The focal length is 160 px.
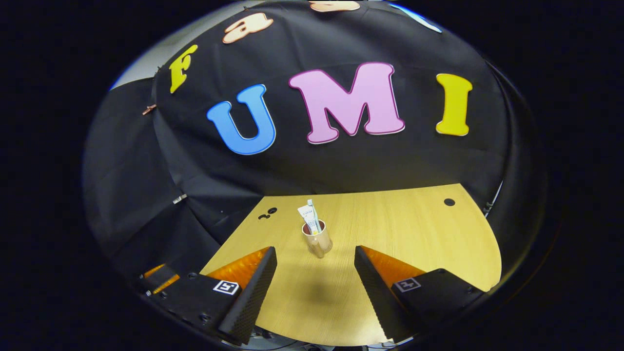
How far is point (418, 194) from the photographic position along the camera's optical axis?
0.587 meters

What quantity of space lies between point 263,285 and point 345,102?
54.4 centimetres

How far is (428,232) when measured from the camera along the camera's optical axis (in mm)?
396

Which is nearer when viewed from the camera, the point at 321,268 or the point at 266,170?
the point at 321,268

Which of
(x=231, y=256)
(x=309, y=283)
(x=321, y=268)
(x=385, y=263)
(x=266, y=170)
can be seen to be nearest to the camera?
(x=385, y=263)

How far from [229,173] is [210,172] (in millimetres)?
137

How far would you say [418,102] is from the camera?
1.251 ft

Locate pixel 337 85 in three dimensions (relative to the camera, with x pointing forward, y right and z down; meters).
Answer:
(0.415, 0.078, -0.344)

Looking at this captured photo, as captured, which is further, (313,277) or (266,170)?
(266,170)

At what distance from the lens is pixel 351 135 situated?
1.722ft

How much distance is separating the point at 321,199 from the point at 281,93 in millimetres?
569

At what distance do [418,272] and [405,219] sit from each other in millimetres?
501

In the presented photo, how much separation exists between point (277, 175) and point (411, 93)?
678 millimetres

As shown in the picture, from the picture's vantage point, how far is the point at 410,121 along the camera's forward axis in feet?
1.433

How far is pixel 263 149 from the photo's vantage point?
617 millimetres

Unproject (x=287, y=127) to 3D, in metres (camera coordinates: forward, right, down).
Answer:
(0.546, -0.095, -0.220)

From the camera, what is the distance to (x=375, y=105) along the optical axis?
0.435 meters

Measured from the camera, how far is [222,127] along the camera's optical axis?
21.99 inches

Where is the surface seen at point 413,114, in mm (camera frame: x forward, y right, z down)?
(416, 350, -258)

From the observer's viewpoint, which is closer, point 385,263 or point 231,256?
point 385,263

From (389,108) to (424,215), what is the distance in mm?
456

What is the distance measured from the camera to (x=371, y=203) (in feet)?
2.108

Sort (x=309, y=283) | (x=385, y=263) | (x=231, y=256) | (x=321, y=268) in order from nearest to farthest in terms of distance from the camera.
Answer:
(x=385, y=263)
(x=309, y=283)
(x=321, y=268)
(x=231, y=256)
